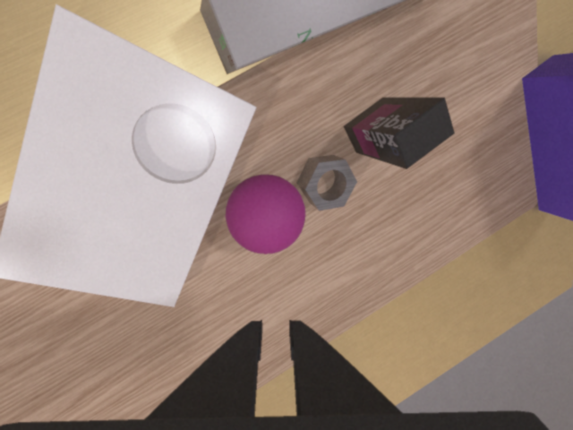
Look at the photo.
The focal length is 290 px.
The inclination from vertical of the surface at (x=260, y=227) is 68 degrees.
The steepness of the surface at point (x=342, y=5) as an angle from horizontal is 0 degrees.
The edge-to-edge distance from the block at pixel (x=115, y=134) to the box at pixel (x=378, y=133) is 7.6 centimetres.
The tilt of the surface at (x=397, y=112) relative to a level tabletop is 90 degrees.
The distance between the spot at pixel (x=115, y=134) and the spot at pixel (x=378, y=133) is 16.0 centimetres.
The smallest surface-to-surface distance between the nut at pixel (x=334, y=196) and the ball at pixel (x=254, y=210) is 0.8 centimetres.
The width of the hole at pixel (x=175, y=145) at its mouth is 4.8 centimetres.
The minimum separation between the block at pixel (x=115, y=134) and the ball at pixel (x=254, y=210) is 0.6 centimetres.
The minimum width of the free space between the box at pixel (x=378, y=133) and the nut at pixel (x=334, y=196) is 1.7 centimetres.
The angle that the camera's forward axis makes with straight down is 28 degrees.
